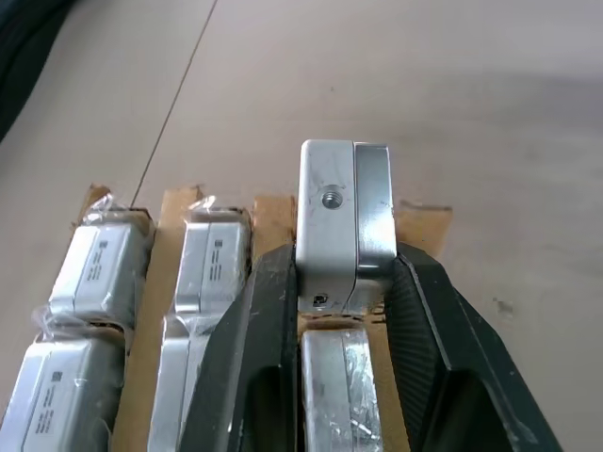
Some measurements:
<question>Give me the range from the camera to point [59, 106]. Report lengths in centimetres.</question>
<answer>25.4 centimetres, roughly.</answer>
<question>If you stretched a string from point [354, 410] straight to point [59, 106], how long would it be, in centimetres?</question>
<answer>Close to 27.4 centimetres.</answer>
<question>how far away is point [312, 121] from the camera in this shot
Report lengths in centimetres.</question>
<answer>Roughly 25.4 centimetres.</answer>
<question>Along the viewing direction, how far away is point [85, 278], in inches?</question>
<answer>Roughly 5.3 inches from the viewpoint.</answer>
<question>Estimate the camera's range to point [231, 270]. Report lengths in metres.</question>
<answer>Around 0.140 metres.</answer>
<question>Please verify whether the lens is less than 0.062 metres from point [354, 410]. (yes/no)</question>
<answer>no</answer>
